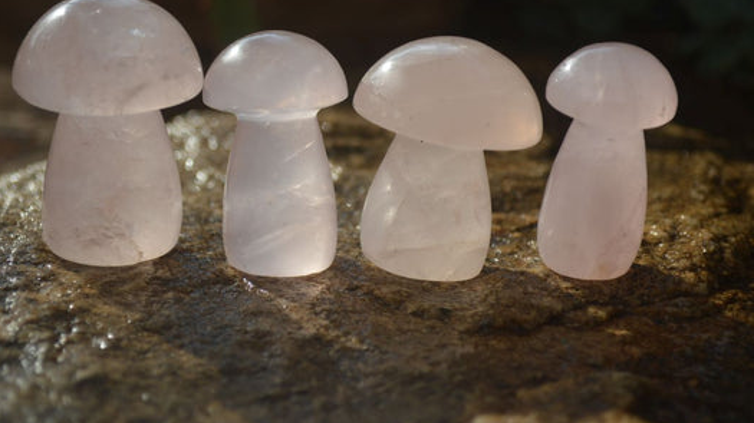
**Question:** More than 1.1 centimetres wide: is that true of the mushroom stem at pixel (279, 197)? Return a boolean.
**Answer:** true

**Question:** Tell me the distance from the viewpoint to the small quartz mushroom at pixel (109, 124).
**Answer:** 29.9 centimetres

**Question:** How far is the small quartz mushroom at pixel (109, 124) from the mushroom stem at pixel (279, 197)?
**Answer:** 3.8 centimetres

